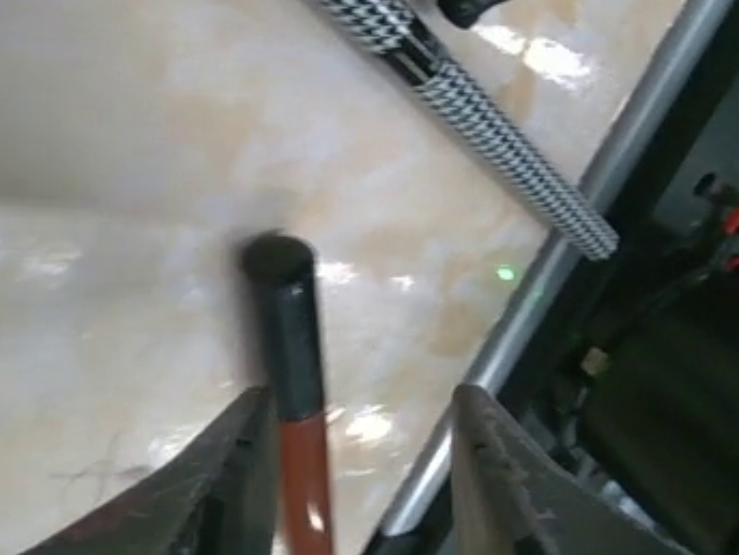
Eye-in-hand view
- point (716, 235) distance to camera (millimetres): 243
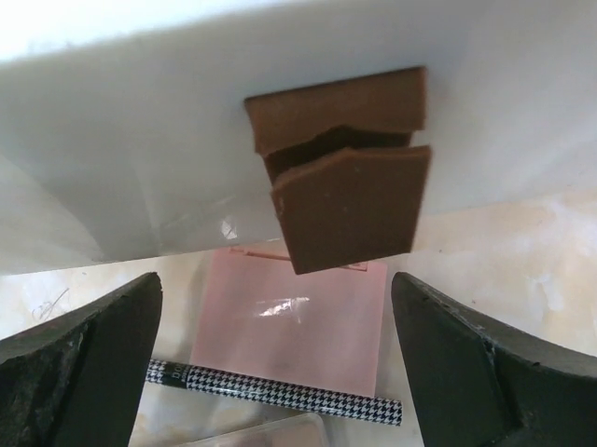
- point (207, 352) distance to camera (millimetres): 170
